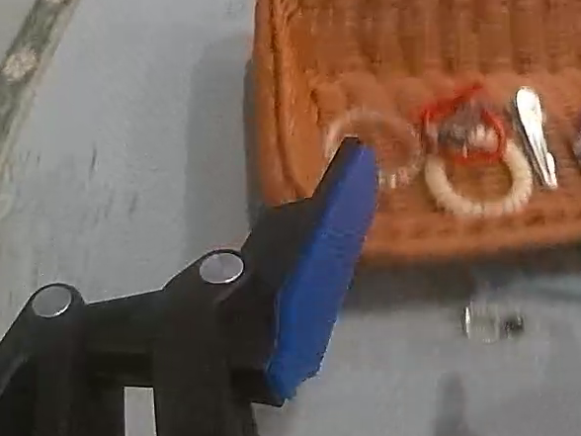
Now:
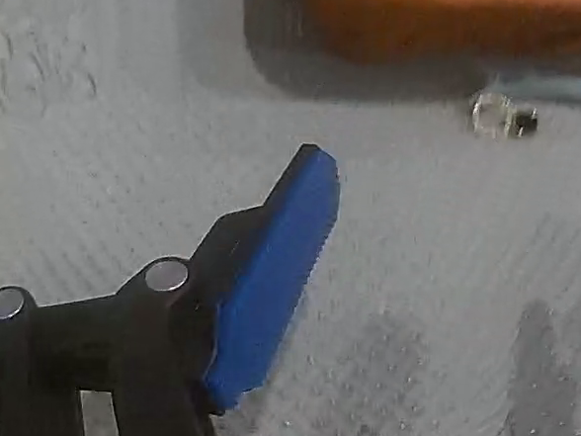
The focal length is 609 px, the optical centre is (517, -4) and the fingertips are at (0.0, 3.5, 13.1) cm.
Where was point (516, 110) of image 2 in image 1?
[503, 317]
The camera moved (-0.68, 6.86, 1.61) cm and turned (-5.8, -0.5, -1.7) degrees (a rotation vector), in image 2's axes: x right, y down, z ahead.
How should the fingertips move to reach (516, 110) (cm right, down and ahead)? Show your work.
Match in image 1: (503, 317)
Lens distortion: too large to triangulate
Depth ≈ 24.0 cm
Right of the camera = (x - centre x) · depth / focal length = (516 - 517) · 24.0 / 609 = 0.0 cm
Down from the camera = (y - centre y) · depth / focal length = (110 - (-4)) · 24.0 / 609 = 4.5 cm
Offset = (right, down, depth) - fingertips = (0.0, 4.5, 24.0) - (0.0, 3.5, 13.1) = (0.0, 1.0, 10.9) cm
If I closed now, would that point be between the fingertips? no
